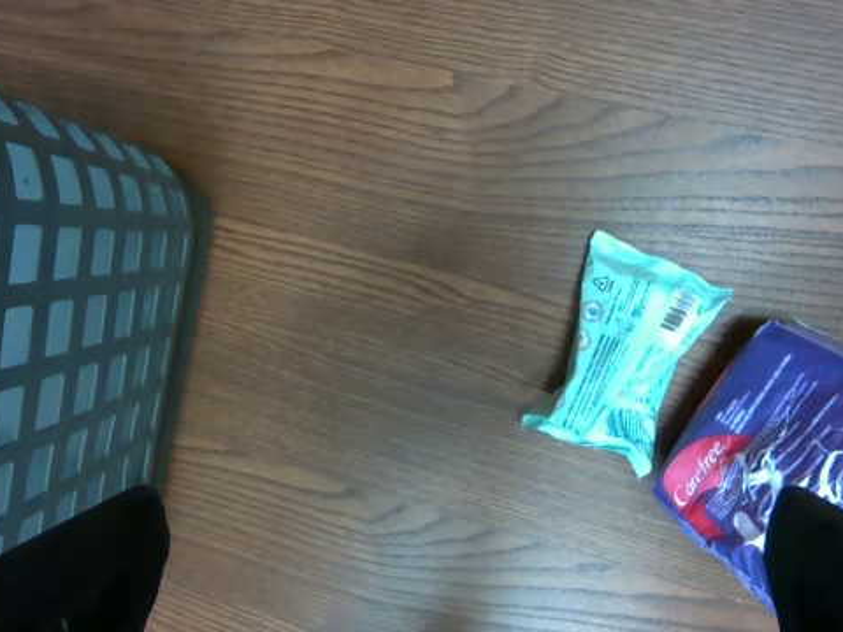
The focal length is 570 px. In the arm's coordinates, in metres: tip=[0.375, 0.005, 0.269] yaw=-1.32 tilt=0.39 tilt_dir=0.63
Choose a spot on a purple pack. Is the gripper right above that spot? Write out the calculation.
Purple pack: at (817, 420)
Going straight down, the gripper lands at: (518, 330)
Gap right in the image ≈ 0.147 m
Gap up in the image ≈ -0.029 m
Image right, in the arm's axes = (cos(yaw), sin(yaw)) = (cos(-1.32), sin(-1.32)) = (0.248, -0.969)
Image up, in the arm's axes = (-sin(yaw), cos(yaw)) = (0.969, 0.248)
Move = gap right * image right + gap up * image up = 0.147 * (0.248, -0.969) + (-0.029) * (0.969, 0.248) = (0.008, -0.150) m
Target = tip + move = (0.375, 0.005) + (0.008, -0.150) = (0.383, -0.145) m
Distance to move = sqrt(0.008^2 + (-0.150)^2) = 0.150 m
Lined up (within 0.02 m)? 0.150 >= 0.02, so no
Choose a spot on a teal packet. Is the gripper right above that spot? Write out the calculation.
Teal packet: at (650, 306)
Going straight down, the gripper lands at: (518, 330)
Gap right in the image ≈ 0.077 m
Gap up in the image ≈ 0.019 m
Image right, in the arm's axes = (cos(yaw), sin(yaw)) = (cos(-1.32), sin(-1.32)) = (0.248, -0.969)
Image up, in the arm's axes = (-sin(yaw), cos(yaw)) = (0.969, 0.248)
Move = gap right * image right + gap up * image up = 0.077 * (0.248, -0.969) + 0.019 * (0.969, 0.248) = (0.038, -0.070) m
Target = tip + move = (0.375, 0.005) + (0.038, -0.070) = (0.413, -0.065) m
Distance to move = sqrt(0.038^2 + (-0.070)^2) = 0.080 m
Lined up (within 0.02 m)? 0.080 >= 0.02, so no
